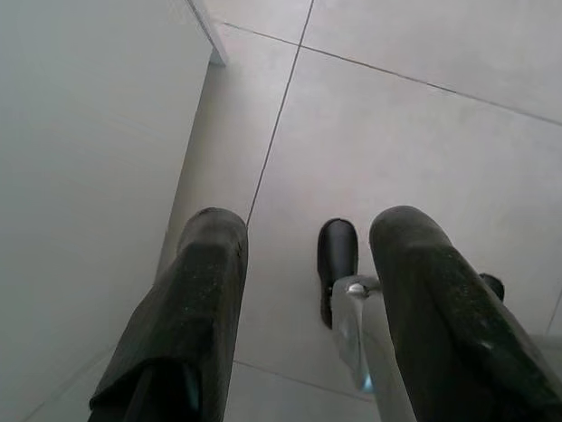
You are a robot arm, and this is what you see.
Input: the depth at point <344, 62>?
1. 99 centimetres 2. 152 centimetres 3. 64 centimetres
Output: 3
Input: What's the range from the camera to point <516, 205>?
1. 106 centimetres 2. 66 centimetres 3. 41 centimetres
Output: 2
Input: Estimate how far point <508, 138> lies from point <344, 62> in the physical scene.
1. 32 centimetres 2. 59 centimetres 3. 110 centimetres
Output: 1
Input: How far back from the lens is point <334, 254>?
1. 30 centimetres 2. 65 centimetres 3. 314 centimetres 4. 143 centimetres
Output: 2
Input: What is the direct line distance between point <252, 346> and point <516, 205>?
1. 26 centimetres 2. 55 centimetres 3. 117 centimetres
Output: 2
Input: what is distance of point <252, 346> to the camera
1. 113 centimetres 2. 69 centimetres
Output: 2
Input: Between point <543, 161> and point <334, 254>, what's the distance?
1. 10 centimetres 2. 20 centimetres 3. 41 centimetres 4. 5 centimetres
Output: 3
